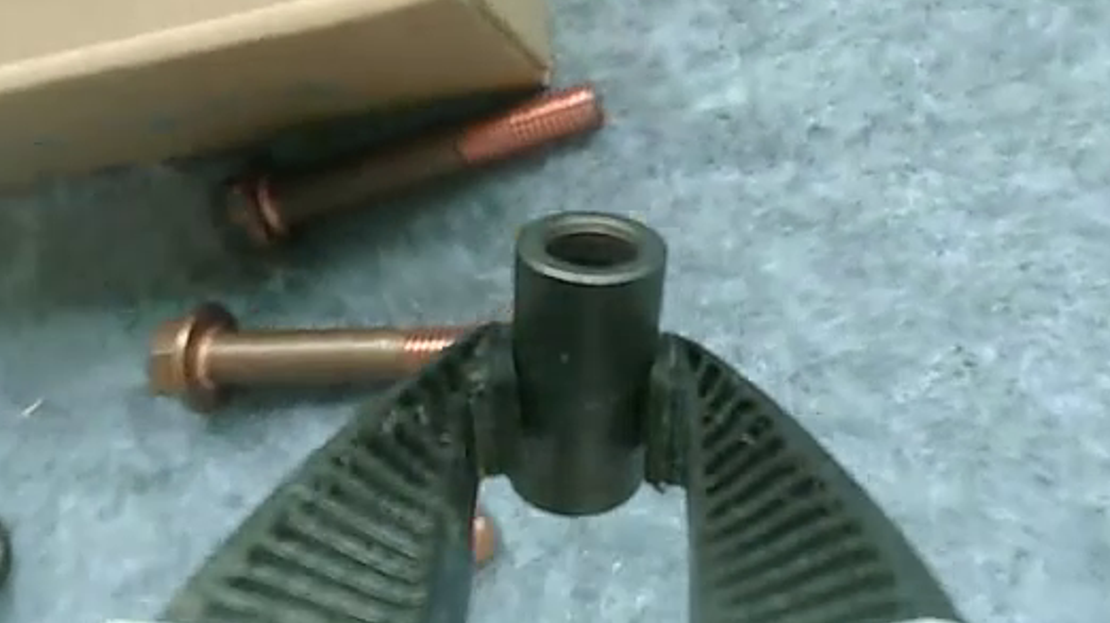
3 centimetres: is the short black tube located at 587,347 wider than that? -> No
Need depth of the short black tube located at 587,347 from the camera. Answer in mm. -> 112 millimetres
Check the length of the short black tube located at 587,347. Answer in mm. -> 38 millimetres
